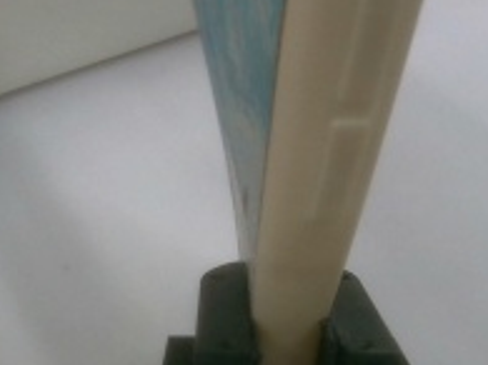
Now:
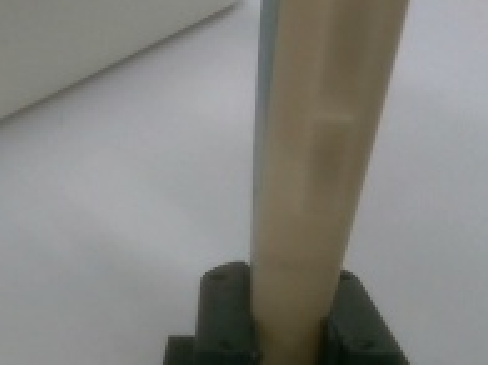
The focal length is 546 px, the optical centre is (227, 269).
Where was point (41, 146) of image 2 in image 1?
[141, 90]
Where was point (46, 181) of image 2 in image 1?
[142, 124]
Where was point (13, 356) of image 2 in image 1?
[92, 285]
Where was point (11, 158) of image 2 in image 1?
[111, 98]
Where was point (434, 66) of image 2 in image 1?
out of view
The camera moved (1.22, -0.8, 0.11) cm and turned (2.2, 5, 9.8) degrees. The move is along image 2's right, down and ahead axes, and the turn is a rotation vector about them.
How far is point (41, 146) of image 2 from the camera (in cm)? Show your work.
Match in image 1: (141, 90)
Lens distortion: small
With the camera's turn undone = (141, 90) rotated by (-2.2, -5, -9.8) degrees = (65, 131)
Shift in x = 65 − 41 = 24 px
Pixels from centre = 65 − 227 = -162 px
Depth = (focal length × move right − pixels from centre × move ahead) / shift = (546 × 1.22 − (-162) × 0.11) / 24 = (666.12 − (-17.82)) / 24 = 683.94 / 24 = 28.5 cm
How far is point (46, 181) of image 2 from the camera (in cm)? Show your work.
Match in image 1: (142, 124)
Lens distortion: small
With the camera's turn undone = (142, 124) rotated by (-2.2, -5, -9.8) degrees = (72, 164)
Shift in x = 72 − 46 = 26 px
Pixels from centre = 72 − 227 = -155 px
Depth = (focal length × move right − pixels from centre × move ahead) / shift = (546 × 1.22 − (-155) × 0.11) / 26 = (666.12 − (-17.05)) / 26 = 683.17 / 26 = 26.3 cm
